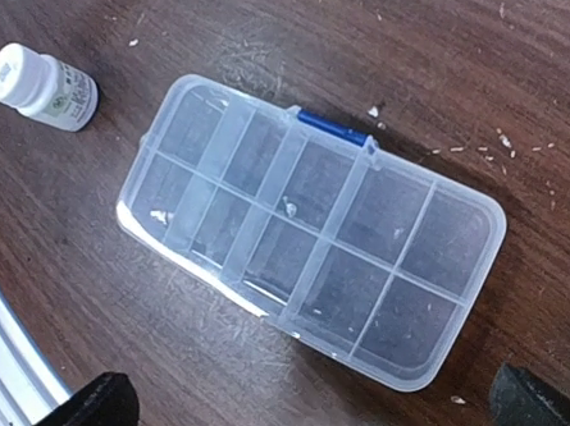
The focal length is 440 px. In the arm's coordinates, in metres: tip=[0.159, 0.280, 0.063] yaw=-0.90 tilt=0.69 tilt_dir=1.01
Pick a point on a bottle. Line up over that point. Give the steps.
Bottle: at (51, 92)
Going straight down, the gripper lands at: (345, 368)
Gap right in the image: about -0.119 m
Gap up in the image: about 0.103 m
Image right, in the arm's axes = (cos(yaw), sin(yaw)) = (cos(-0.90), sin(-0.90)) = (0.622, -0.783)
Image up, in the arm's axes = (-sin(yaw), cos(yaw)) = (0.783, 0.622)
Move = gap right * image right + gap up * image up = -0.119 * (0.622, -0.783) + 0.103 * (0.783, 0.622) = (0.007, 0.157) m
Target = tip + move = (0.159, 0.280) + (0.007, 0.157) = (0.166, 0.437) m
Length of the move = sqrt(0.007^2 + 0.157^2) = 0.157 m
Lined up before moving (within 0.02 m)? 0.157 >= 0.02, so no
